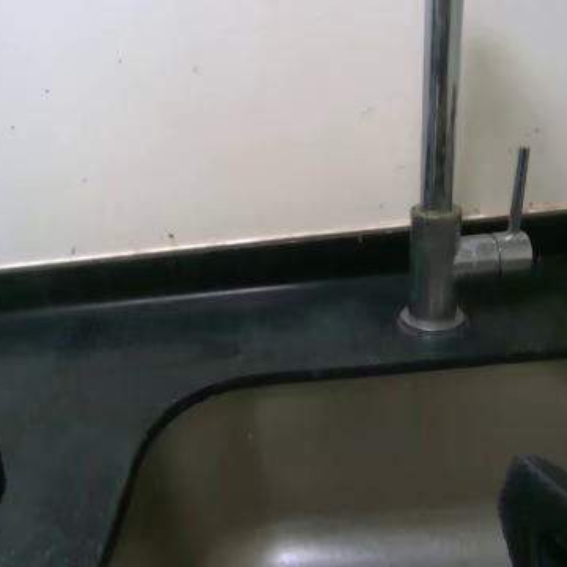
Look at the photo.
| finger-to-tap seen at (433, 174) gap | 31.1 cm |
